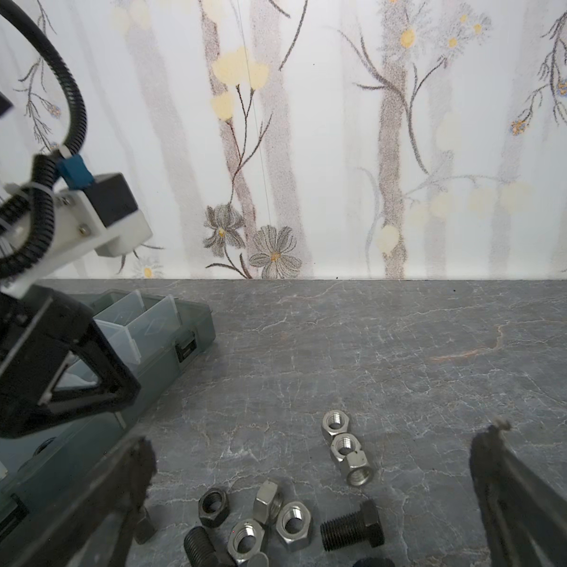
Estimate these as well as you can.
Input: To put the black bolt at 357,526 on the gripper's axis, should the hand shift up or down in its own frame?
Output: down
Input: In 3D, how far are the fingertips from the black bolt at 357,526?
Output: approximately 165 mm
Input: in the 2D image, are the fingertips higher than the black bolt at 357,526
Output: yes
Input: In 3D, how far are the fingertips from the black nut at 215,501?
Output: approximately 214 mm
